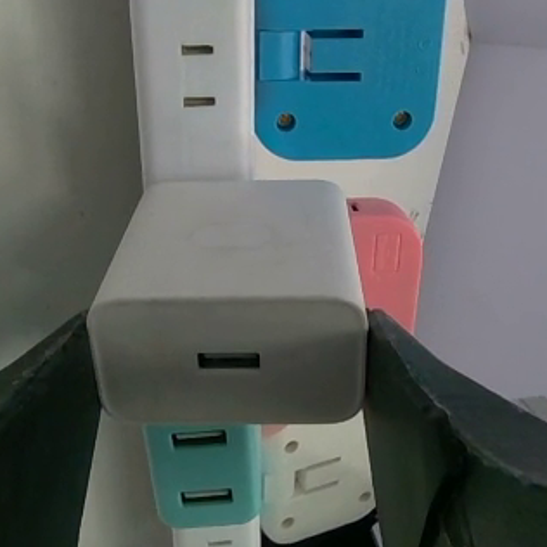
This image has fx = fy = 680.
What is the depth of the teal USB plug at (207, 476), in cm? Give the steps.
Actual span ~ 2.8 cm
Edge pixels: (153, 476), (260, 476)
Apparent span = 260 - 153 = 107 px
Depth = focal length * actual span / apparent span = 680 * 2.8 / 107 = 17.8 cm
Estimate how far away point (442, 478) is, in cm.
8.2
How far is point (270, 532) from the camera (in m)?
0.272
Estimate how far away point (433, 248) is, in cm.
83.0
